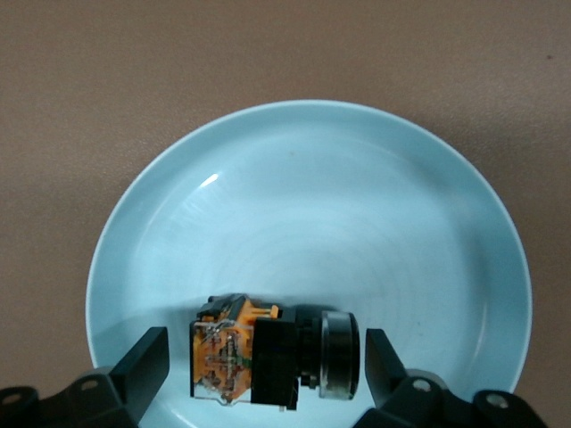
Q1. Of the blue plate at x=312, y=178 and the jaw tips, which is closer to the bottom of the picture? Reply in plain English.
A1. The jaw tips are nearer the bottom of the picture than the blue plate at x=312, y=178.

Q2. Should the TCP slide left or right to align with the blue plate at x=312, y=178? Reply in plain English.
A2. Right, no doubt.

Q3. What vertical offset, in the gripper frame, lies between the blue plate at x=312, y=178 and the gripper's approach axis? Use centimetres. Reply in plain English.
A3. Move 8.0 centimeters up.

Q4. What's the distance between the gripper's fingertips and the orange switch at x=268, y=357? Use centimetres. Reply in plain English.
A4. I'd put it at 3.1 centimeters.

